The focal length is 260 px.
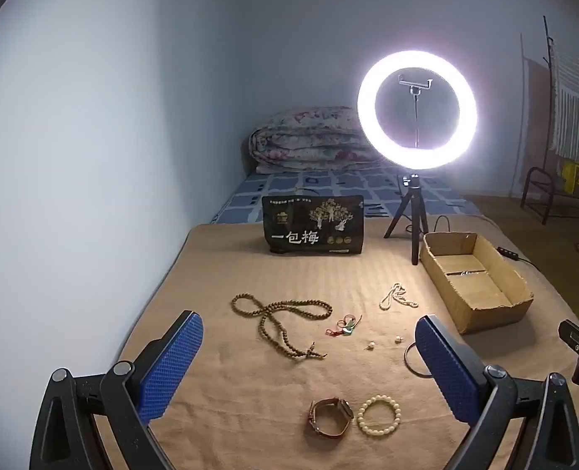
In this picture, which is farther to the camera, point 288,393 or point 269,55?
point 269,55

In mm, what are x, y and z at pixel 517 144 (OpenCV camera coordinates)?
(1954, -812, 1464)

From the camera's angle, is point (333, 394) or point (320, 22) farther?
point (320, 22)

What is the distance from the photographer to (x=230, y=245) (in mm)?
691

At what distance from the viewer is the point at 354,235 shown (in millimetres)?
586

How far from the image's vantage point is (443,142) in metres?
0.454

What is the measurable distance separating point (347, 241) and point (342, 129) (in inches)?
31.75

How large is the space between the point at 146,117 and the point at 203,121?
335mm

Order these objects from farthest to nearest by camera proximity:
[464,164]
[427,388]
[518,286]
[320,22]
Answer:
[464,164]
[320,22]
[518,286]
[427,388]

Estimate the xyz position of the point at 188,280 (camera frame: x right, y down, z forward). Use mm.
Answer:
(-237, 104, 564)

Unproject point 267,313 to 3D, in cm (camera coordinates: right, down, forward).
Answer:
(-4.2, 14.3, 45.8)

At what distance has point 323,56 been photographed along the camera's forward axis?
137.7 centimetres

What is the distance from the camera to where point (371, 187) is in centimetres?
105.3

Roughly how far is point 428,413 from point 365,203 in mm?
757

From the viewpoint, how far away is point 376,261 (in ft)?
1.872

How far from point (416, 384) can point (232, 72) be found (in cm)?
134.5

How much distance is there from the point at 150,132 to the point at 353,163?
3.366 ft

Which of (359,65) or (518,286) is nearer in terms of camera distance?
(518,286)

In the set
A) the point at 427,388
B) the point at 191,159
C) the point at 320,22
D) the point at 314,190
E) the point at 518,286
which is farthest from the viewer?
the point at 320,22

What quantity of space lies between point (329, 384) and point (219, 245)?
1.578 ft

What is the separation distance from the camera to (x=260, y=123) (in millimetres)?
1223

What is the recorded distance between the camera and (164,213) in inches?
24.02

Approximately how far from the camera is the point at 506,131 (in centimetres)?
144.3
